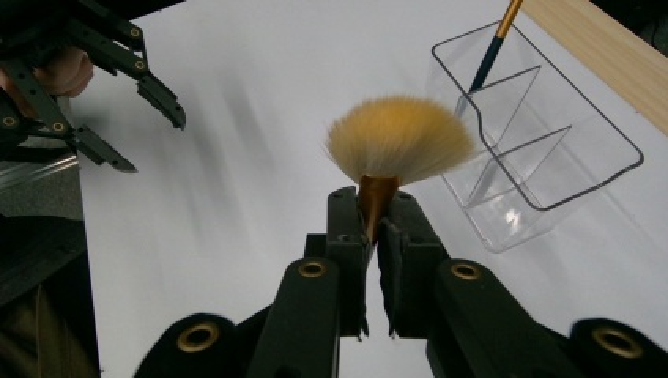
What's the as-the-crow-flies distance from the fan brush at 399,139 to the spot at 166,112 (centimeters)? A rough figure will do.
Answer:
Around 21 cm.
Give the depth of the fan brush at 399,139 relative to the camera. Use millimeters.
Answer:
Estimated at 95 mm.
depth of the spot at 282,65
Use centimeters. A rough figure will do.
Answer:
The camera is 38 cm from the spot at 282,65.
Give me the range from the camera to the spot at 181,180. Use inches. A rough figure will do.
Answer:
Roughly 13 in from the viewpoint.
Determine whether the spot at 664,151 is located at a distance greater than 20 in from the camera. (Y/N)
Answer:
N
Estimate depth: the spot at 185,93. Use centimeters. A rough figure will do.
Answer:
Around 38 cm.
